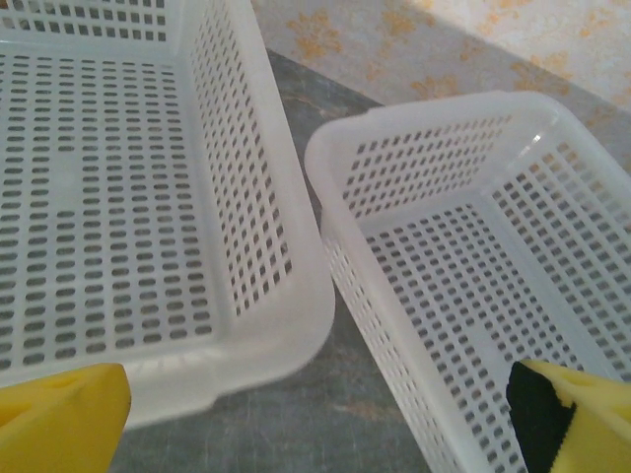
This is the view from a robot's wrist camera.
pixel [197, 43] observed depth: 33 cm
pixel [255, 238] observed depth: 24 cm
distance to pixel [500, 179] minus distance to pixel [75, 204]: 10 cm
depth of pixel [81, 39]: 33 cm
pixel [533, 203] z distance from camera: 36 cm
